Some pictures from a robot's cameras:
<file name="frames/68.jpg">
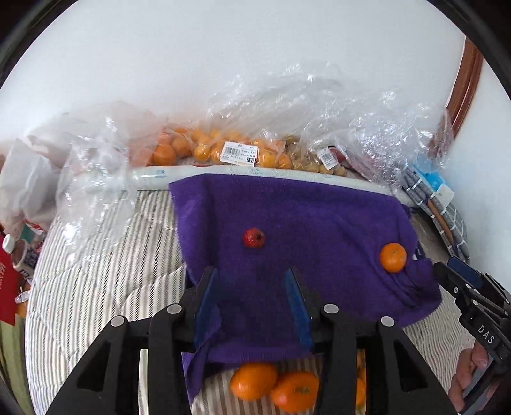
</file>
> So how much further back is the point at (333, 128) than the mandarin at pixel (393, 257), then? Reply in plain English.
Roughly 10.2 centimeters farther from the camera.
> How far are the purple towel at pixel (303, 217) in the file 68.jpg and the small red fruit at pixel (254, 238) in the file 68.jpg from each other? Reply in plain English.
Straight line: 8.7 centimeters.
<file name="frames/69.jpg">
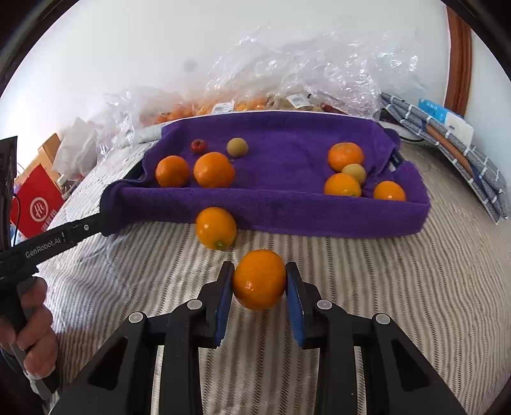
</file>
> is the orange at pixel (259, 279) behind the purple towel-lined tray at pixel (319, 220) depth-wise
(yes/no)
No
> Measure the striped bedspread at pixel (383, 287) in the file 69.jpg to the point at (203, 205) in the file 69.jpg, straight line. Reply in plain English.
Looks like 15.6 centimeters.
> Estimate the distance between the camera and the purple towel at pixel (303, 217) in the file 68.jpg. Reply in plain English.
That's 25.7 centimeters.
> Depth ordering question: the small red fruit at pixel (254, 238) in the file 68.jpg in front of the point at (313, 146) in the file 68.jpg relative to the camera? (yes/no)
Yes
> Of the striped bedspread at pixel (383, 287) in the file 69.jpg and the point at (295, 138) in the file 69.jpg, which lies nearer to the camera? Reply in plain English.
I'd say the striped bedspread at pixel (383, 287) in the file 69.jpg.
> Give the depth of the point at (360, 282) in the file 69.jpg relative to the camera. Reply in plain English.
It's roughly 12.5 centimeters from the lens.
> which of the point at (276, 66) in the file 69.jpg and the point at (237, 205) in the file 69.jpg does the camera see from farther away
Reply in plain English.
The point at (276, 66) in the file 69.jpg.
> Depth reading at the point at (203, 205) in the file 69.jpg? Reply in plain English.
It's 15.8 centimeters away.
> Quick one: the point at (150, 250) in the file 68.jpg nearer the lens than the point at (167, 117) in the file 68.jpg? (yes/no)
Yes
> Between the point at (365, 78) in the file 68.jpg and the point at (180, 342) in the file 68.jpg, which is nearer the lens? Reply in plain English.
Should be the point at (180, 342) in the file 68.jpg.
